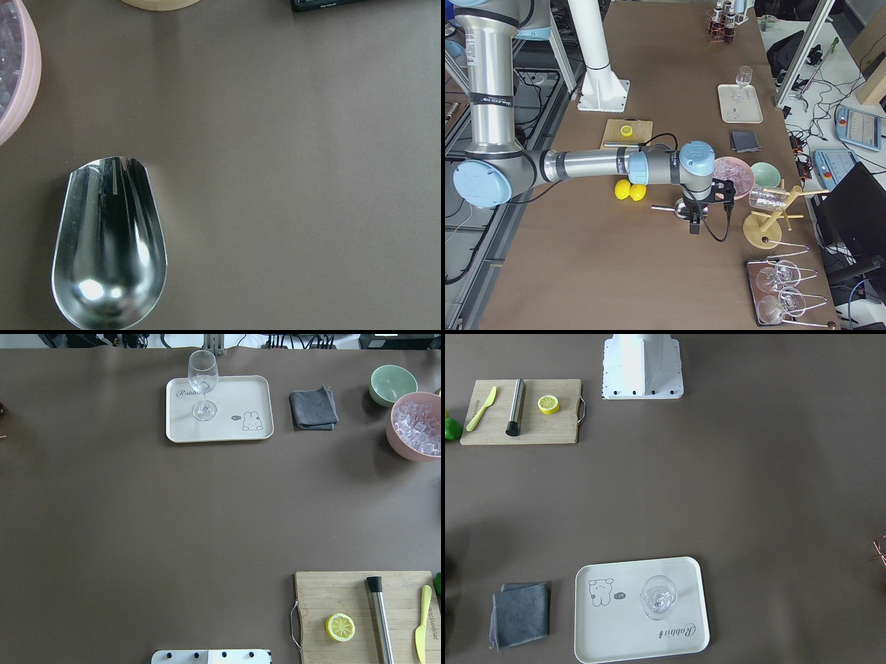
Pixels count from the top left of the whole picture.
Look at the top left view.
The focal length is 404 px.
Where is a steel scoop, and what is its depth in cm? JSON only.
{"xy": [108, 259], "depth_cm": 35.6}
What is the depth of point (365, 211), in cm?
39.3
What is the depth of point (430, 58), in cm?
40.9
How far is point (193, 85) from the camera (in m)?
0.402
